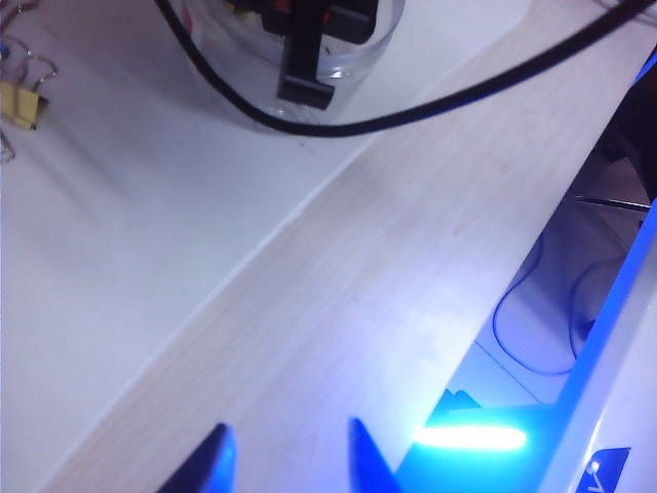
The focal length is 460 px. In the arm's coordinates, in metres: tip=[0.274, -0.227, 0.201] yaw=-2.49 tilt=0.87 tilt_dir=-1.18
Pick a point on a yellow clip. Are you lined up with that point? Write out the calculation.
Yellow clip: pixel (24, 105)
Going straight down, the gripper lands at: (219, 411)
Offset right in the picture ~ -0.103 m
Offset up in the picture ~ 0.127 m
Picture right, in the arm's axes = (cos(yaw), sin(yaw)) = (cos(-2.49), sin(-2.49)) = (-0.795, -0.606)
Picture up, in the arm's axes = (-sin(yaw), cos(yaw)) = (0.606, -0.795)
Move = offset right * picture right + offset up * picture up = -0.103 * (-0.795, -0.606) + 0.127 * (0.606, -0.795) = (0.159, -0.039) m
Goal = tip + move = (0.274, -0.227) + (0.159, -0.039) = (0.433, -0.266) m
Length of the move = sqrt(0.159**2 + (-0.039)**2) = 0.164 m
Lined up (within 0.02 m)? 0.164 >= 0.02, so no
